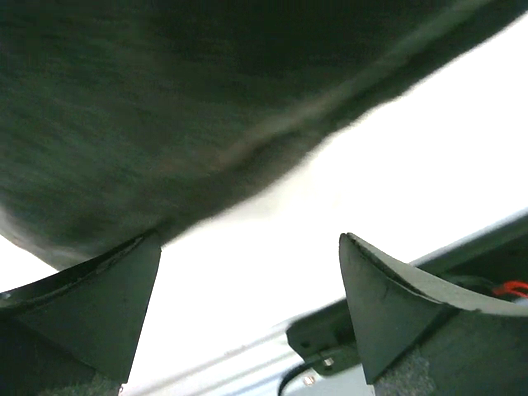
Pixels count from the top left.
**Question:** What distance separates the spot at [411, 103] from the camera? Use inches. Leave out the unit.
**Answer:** 5.5

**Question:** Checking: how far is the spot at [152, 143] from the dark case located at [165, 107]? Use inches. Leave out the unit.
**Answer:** 0.6

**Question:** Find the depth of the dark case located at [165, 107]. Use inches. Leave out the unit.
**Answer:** 4.8

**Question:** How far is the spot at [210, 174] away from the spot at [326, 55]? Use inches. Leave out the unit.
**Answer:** 2.6

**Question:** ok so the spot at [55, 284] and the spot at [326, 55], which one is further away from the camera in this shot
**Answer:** spot at [326, 55]

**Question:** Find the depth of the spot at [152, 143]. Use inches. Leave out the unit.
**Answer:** 5.1

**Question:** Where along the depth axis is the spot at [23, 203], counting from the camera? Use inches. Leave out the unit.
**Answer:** 5.3

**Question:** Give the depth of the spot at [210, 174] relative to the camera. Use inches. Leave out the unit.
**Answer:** 5.6

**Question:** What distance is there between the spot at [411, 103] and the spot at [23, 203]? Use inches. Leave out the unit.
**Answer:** 6.7

